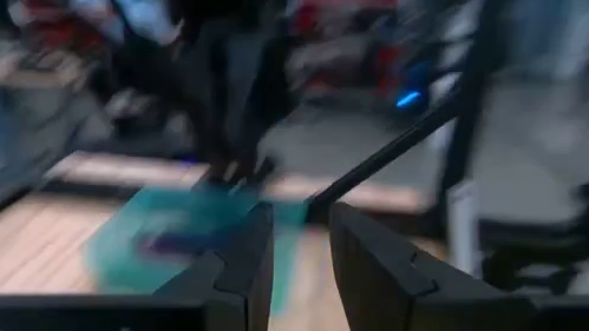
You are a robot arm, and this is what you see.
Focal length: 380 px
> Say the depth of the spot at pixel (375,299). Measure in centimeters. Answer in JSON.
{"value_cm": 7.4}
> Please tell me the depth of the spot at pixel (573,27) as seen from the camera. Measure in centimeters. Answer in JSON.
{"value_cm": 435.4}
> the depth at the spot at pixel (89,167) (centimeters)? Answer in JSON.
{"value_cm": 78.1}
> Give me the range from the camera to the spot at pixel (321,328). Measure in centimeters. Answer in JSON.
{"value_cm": 45.0}
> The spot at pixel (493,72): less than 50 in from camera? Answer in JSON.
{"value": true}
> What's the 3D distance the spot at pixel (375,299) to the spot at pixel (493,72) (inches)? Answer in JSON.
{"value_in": 20.8}
